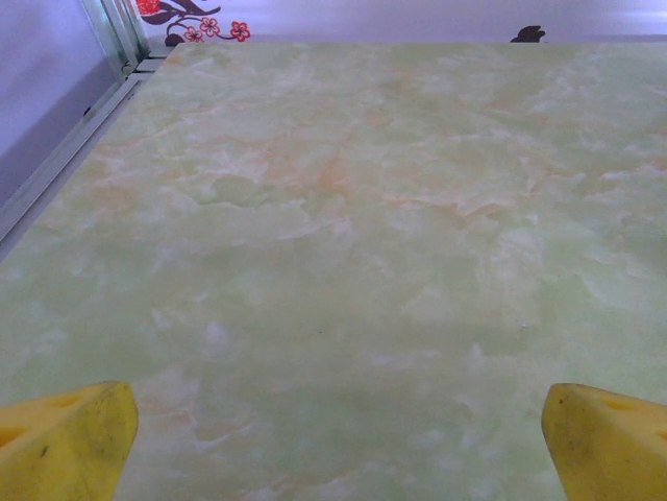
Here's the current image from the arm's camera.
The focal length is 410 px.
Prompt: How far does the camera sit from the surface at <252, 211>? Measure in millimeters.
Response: ~239 millimetres

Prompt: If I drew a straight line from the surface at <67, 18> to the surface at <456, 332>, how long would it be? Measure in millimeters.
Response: ~421 millimetres

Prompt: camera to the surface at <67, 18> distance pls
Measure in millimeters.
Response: ~362 millimetres

